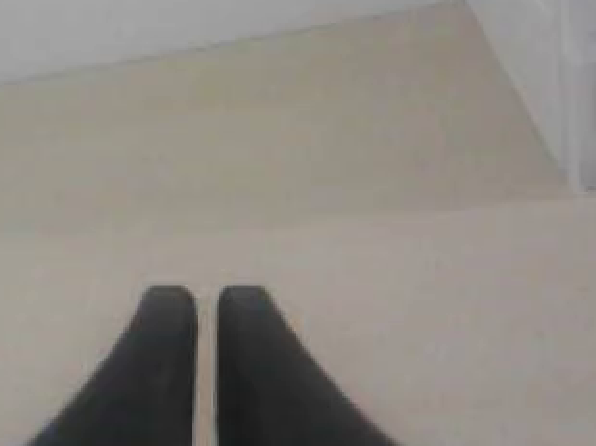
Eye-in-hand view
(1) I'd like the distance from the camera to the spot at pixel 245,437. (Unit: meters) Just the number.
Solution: 0.085
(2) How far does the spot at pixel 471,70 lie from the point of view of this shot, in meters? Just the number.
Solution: 0.581
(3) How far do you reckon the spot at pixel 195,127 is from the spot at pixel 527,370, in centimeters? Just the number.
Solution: 27.8
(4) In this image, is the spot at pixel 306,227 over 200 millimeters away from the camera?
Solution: yes
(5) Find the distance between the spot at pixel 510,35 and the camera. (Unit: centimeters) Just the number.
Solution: 53.6
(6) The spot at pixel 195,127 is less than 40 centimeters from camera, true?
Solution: no
